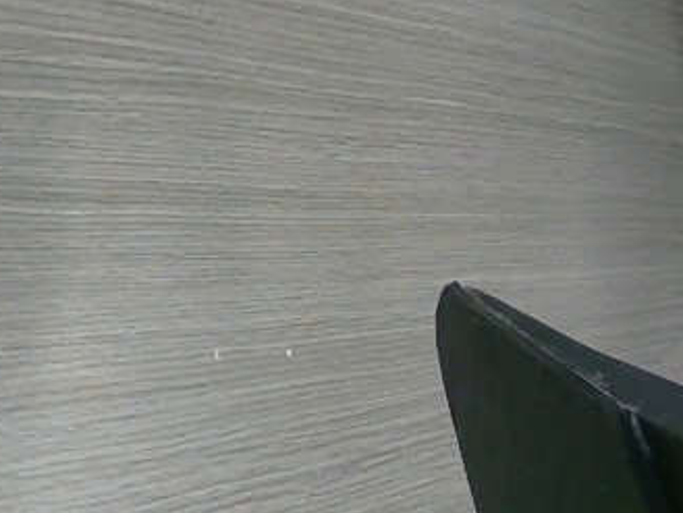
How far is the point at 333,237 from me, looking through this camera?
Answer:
approx. 13.2 in
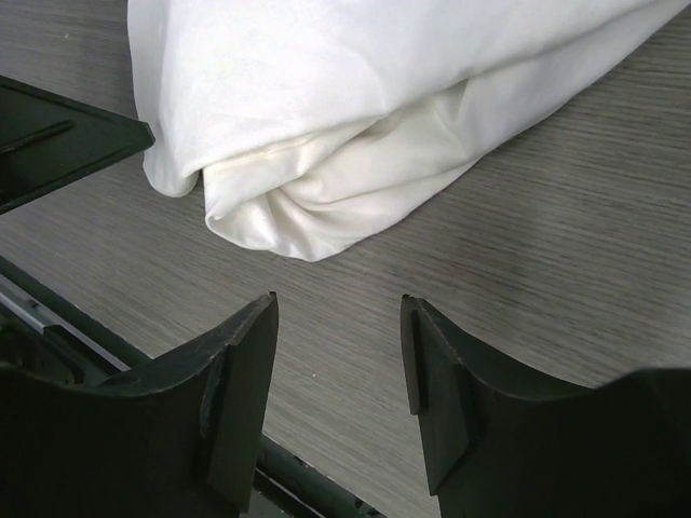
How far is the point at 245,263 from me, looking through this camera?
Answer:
approx. 10.4 in
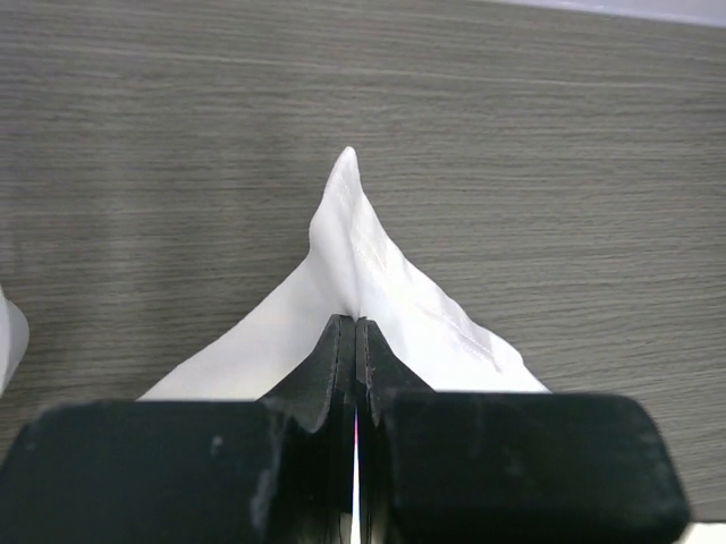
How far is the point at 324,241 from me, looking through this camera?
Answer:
approx. 7.6 in
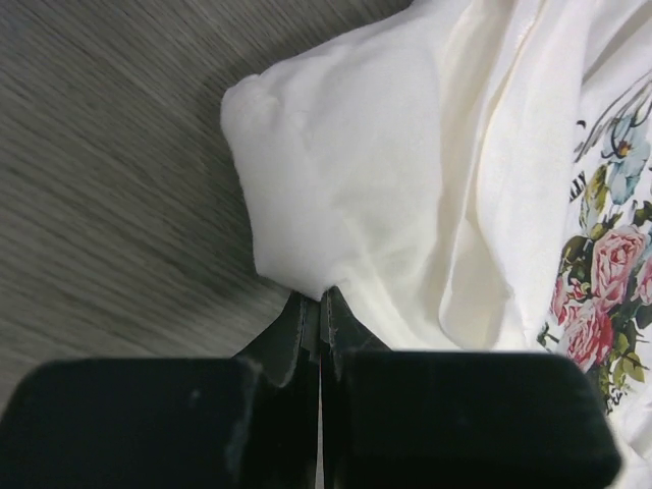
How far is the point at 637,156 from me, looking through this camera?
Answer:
approx. 10.1 in
